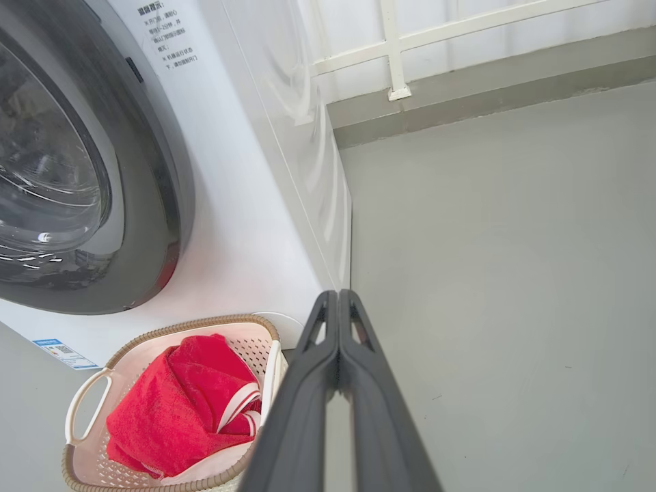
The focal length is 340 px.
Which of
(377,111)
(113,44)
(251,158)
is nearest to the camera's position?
(113,44)

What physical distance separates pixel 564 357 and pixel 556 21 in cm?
129.1

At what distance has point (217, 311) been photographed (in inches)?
21.11

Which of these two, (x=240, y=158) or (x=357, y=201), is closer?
(x=240, y=158)

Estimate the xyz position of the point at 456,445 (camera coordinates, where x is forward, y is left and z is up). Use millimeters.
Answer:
(437, -177, -275)

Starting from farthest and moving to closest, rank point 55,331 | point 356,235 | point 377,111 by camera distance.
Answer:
point 377,111
point 356,235
point 55,331

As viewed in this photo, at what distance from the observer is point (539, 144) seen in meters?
0.96

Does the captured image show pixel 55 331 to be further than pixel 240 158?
Yes

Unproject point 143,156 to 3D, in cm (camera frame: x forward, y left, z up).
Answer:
(32.5, 17.7, 8.6)

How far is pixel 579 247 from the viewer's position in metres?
0.64

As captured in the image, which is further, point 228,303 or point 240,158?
point 228,303

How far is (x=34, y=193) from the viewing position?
1.602 feet

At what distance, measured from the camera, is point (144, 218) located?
0.37 m

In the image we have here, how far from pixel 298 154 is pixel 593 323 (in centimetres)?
53.4

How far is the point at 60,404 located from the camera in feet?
2.31

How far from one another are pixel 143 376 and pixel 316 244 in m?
0.32

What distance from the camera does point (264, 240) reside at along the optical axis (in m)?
0.44

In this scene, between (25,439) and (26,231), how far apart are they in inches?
20.26

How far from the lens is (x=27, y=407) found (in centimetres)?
72.8

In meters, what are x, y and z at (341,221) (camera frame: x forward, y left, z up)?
(0.752, -0.027, 0.052)

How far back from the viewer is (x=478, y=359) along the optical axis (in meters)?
0.53

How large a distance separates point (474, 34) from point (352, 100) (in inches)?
19.52

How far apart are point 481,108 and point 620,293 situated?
31.87 inches
